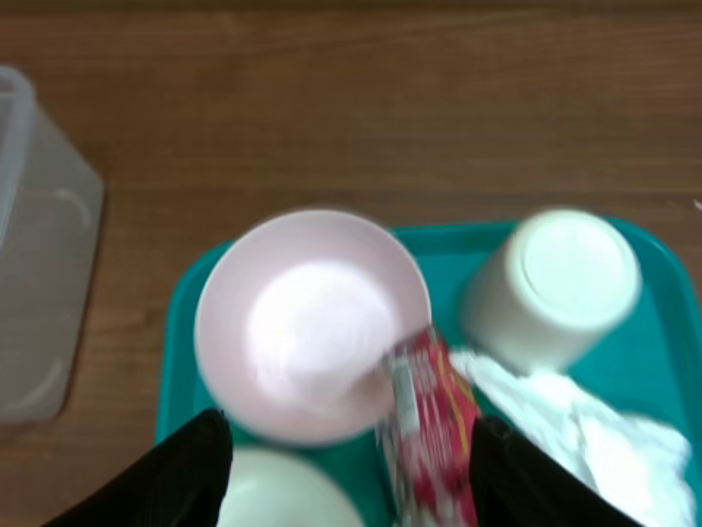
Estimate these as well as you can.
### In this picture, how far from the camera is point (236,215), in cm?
Looks like 32.0 cm.

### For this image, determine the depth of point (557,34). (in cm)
Close to 35.7 cm.

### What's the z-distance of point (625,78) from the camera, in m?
I'd say 0.339 m.

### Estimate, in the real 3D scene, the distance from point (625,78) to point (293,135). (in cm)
Estimated: 24.2 cm.

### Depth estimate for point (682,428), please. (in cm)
Approximately 25.2 cm.

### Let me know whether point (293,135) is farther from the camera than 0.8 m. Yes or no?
no

